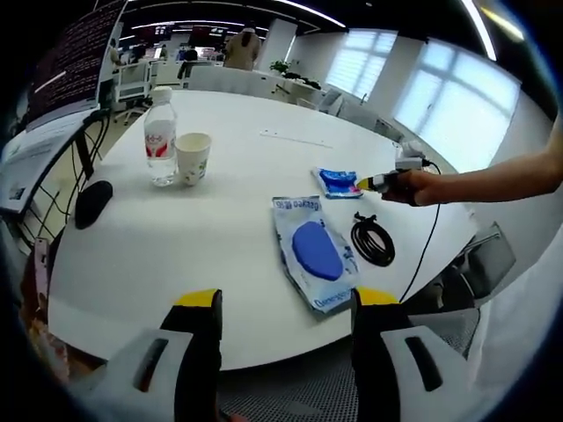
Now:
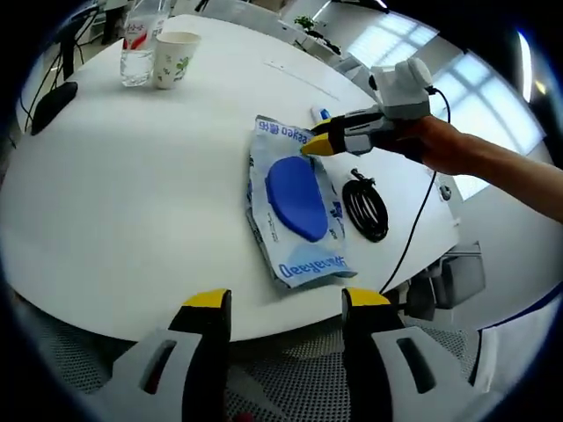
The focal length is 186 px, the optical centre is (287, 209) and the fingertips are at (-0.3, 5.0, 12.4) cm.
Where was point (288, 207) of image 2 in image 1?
[312, 262]
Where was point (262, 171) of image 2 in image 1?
[288, 241]
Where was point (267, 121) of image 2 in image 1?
[281, 200]
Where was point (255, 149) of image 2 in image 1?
[279, 225]
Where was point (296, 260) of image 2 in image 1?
[325, 295]
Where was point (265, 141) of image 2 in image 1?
[284, 217]
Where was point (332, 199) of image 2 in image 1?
[343, 245]
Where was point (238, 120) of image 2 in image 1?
[259, 201]
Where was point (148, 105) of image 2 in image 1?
[181, 202]
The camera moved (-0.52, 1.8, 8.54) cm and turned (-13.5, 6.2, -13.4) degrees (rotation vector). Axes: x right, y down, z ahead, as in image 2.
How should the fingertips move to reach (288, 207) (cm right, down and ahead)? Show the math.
Same point in image 1: (312, 262)
Lens distortion: too large to triangulate
Estimated depth: about 19.0 cm
Right of the camera = (x - centre x) * depth / focal length = (288 - 287) * 19.0 / 186 = 0.1 cm
Down from the camera = (y - centre y) * depth / focal length = (207 - 209) * 19.0 / 186 = -0.2 cm
From the fingertips = (right, down, depth) - fingertips = (0.1, -0.2, 19.0) - (-0.3, 5.0, 12.4) = (0.4, -5.2, 6.6) cm
Between the fingers? no
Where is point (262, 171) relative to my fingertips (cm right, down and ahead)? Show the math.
Same point in image 1: (288, 241)
Lens distortion: small
With the camera's turn undone = (288, 241) rotated by (13.5, -6.2, 13.4) degrees = (266, 194)
Shift in y = 194 - 171 = 23 px
Pixels from centre = 194 - 209 = -15 px
Depth = (focal length * move down - pixels from centre * move ahead) / shift = (186 * 1.8 - (-15) * 8.54) / 23 = (334.8 - (-128.1)) / 23 = 462.9 / 23 = 20.1 cm
Right of the camera = (x - centre x) * depth / focal length = (262 - 287) * 20.1 / 186 = -2.7 cm
Down from the camera = (y - centre y) * depth / focal length = (171 - 209) * 20.1 / 186 = -4.1 cm
From the fingertips = (right, down, depth) - fingertips = (-2.7, -4.1, 20.1) - (-0.3, 5.0, 12.4) = (-2.4, -9.1, 7.7) cm
Between the fingers? no
